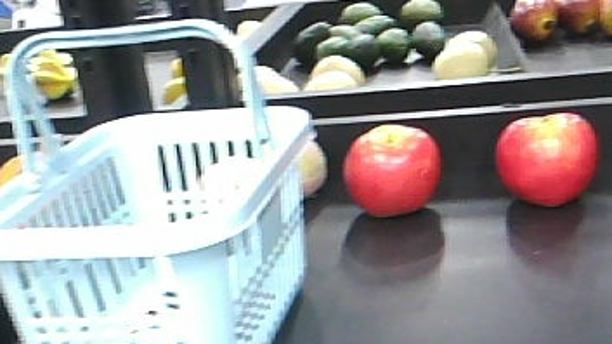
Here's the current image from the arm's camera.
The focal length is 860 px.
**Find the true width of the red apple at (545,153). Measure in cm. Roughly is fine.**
10 centimetres.

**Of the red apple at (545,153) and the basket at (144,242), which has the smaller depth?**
The basket.

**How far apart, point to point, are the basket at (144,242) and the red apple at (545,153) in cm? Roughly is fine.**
46 centimetres.

